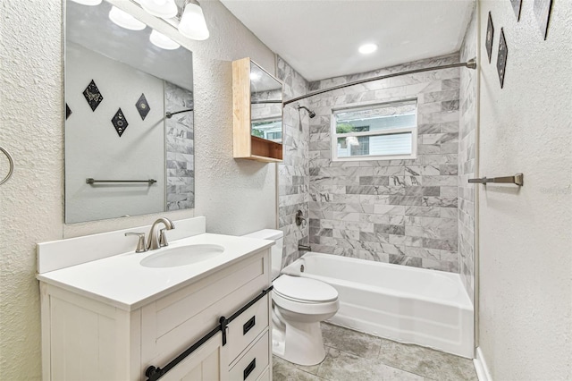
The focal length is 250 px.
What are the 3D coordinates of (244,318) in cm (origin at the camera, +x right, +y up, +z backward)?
(-19, -58, -116)

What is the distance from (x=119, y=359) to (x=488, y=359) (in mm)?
1929

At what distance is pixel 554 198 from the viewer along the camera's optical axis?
74 cm

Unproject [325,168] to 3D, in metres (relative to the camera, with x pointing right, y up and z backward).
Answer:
(0.49, 0.27, -3.11)

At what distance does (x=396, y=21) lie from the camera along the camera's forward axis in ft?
6.55

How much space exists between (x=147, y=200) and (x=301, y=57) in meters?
2.08

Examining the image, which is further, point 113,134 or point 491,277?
point 491,277

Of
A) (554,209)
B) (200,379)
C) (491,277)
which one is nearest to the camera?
(554,209)

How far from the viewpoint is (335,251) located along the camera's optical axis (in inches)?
121

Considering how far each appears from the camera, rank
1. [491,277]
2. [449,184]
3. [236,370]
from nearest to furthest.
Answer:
[236,370] < [491,277] < [449,184]

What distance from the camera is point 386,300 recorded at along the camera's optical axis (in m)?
2.10

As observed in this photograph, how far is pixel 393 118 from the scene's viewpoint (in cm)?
284

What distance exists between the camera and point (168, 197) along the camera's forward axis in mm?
1421

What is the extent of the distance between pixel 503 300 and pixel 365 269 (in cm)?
164

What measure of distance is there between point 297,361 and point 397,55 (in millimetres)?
2855

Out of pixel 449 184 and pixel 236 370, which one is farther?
pixel 449 184

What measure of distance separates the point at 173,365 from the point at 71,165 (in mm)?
859

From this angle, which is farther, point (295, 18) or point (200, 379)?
point (295, 18)

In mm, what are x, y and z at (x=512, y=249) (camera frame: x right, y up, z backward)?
(981, -257, -1098)

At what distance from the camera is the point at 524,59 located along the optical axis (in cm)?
96

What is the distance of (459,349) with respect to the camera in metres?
1.87

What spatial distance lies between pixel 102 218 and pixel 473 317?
94.5 inches

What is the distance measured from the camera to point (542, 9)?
31.2 inches
